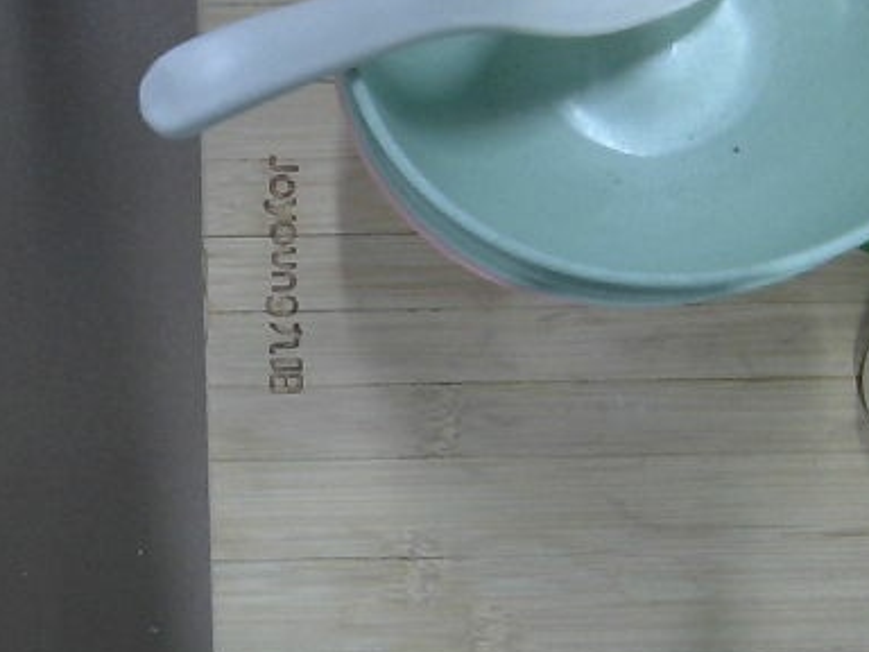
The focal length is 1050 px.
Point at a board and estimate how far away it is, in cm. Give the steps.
Position in the image: (508, 496)
Endpoints: (206, 376), (856, 367)
Apparent span = sqrt((856 - 206)**2 + (376 - 367)**2) = 650 px
True span ~ 19.6 cm
Distance = focal length * true span / apparent span = 1050 * 19.6 / 650 = 31.7 cm
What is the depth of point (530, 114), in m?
0.255
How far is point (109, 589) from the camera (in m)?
0.329
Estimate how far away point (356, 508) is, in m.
0.318
